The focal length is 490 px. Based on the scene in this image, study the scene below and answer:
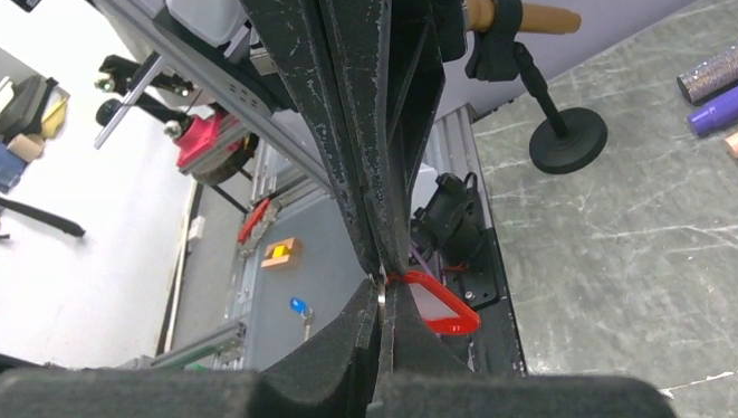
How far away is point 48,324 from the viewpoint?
7.369ft

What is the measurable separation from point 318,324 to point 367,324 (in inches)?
28.29

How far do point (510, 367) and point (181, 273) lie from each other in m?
2.678

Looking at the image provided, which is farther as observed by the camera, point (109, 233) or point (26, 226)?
point (109, 233)

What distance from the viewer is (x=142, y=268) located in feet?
9.023

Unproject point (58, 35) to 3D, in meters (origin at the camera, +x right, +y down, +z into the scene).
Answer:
(-1.845, -1.033, 3.047)

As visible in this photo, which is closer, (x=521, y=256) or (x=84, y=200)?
(x=521, y=256)

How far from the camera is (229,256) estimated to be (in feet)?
8.762

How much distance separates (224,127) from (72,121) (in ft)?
6.222

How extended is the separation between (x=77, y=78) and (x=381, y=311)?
3.471 meters

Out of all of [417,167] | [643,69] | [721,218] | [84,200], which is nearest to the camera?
[417,167]

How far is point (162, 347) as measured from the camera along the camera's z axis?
259.7 cm

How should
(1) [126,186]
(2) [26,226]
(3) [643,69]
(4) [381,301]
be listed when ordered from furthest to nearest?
(1) [126,186]
(2) [26,226]
(3) [643,69]
(4) [381,301]

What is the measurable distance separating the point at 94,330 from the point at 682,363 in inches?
101.04

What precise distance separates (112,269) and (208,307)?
0.556m

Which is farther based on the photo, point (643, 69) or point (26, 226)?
point (26, 226)

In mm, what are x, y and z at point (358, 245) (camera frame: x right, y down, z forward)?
(-3, 10, 134)

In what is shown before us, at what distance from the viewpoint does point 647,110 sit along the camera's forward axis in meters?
0.630

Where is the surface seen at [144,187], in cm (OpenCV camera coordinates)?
(-135.2, -12.9, 303.3)

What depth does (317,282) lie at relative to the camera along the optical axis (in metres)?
0.855

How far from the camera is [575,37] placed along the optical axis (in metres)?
0.751

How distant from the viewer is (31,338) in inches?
85.49

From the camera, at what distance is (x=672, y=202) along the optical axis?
539 mm
